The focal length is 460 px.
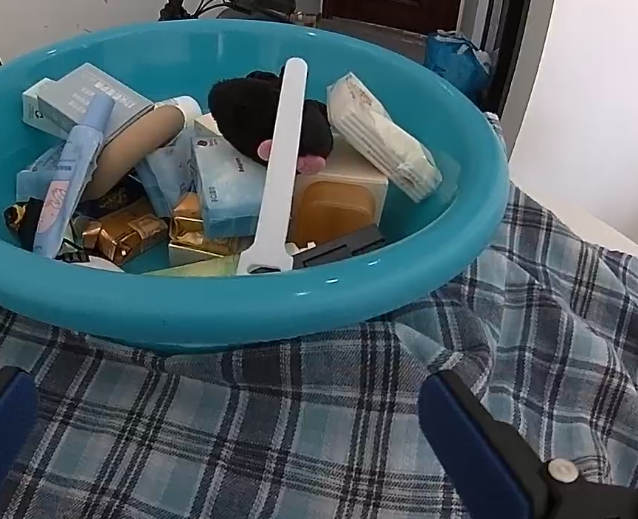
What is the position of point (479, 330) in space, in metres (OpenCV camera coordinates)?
(0.086, 0.037, 0.227)

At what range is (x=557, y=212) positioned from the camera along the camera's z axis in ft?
1.28

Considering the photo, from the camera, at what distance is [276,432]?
19.7 centimetres

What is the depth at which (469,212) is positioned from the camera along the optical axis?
18.1 cm

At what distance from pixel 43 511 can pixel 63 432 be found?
0.04 meters

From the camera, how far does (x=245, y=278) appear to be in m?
0.14

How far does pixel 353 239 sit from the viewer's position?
0.21m

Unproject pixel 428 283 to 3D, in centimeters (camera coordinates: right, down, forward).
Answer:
(3.8, 0.8, 15.4)

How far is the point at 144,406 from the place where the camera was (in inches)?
7.77

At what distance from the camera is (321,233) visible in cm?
24.2

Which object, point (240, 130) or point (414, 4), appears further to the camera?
point (414, 4)

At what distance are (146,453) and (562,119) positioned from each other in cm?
153.6

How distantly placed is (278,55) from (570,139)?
1.34 meters

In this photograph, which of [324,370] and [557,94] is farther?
[557,94]

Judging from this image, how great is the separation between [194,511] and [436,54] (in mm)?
2640

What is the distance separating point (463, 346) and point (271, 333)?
132mm

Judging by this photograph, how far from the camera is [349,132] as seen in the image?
0.24 meters

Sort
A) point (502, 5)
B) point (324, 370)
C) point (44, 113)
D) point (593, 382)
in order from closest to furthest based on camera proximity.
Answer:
point (324, 370)
point (593, 382)
point (44, 113)
point (502, 5)

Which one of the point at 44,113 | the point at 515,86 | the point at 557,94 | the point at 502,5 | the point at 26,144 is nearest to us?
the point at 44,113

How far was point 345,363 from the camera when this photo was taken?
19.7 cm

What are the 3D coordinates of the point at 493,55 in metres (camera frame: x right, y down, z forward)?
(1.086, -1.162, 2.353)

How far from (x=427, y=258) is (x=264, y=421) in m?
0.11

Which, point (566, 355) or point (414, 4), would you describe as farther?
point (414, 4)
